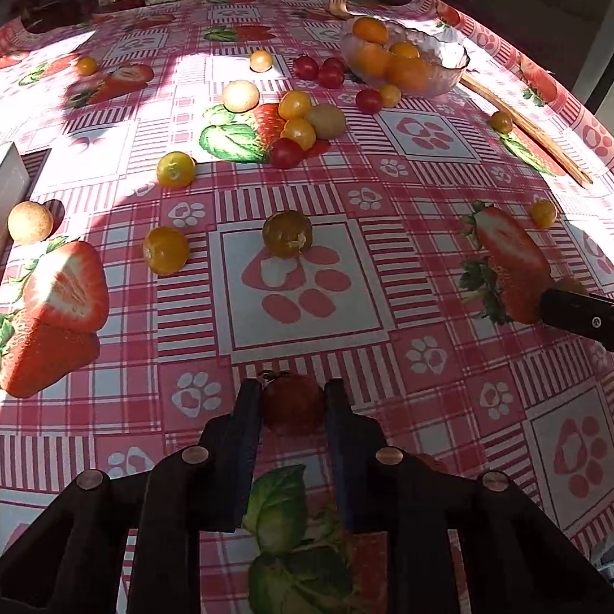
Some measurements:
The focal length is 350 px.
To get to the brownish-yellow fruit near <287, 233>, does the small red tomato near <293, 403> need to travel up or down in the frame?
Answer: Up.
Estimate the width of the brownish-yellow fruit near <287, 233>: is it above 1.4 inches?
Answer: No.
